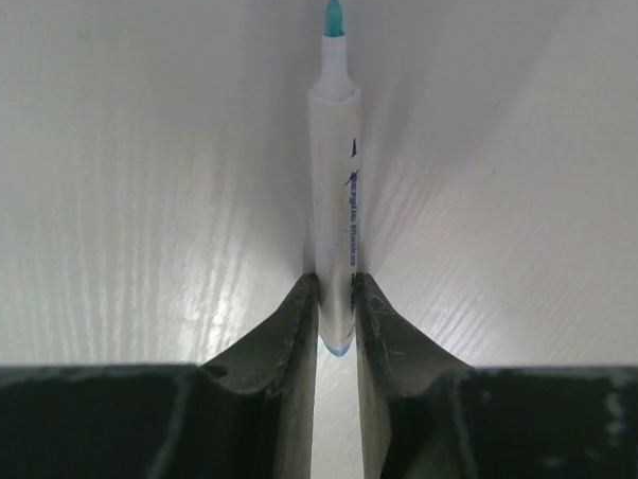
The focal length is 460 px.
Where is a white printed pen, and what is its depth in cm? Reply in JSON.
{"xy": [334, 94], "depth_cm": 10.7}
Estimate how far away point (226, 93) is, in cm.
10.9
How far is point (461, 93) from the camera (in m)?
0.115
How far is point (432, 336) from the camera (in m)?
0.173
